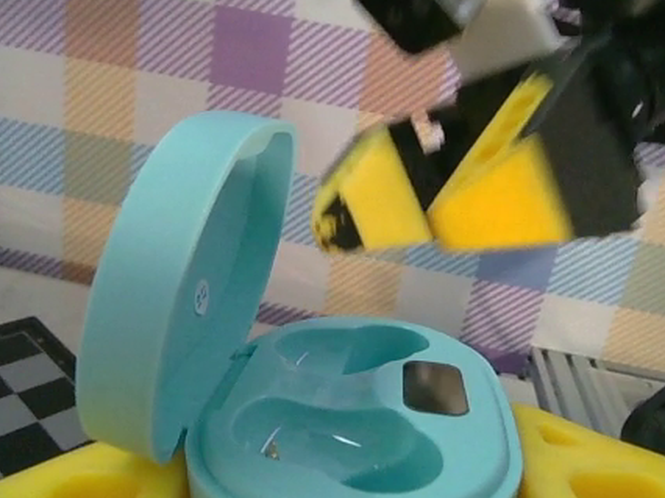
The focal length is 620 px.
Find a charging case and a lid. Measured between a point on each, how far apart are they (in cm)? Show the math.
Charging case: at (350, 444), depth: about 7.4 cm
Lid: at (188, 258), depth: about 5.8 cm
Offset across the image: about 2.8 cm
Depth offset = 7.4 - 5.8 = 1.6 cm
Total distance = sqrt(offset across the image^2 + depth offset^2) = sqrt(2.8^2 + 1.6^2) = 3.2 cm
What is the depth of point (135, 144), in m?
0.745
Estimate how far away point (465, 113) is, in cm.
26.4
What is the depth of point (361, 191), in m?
0.264
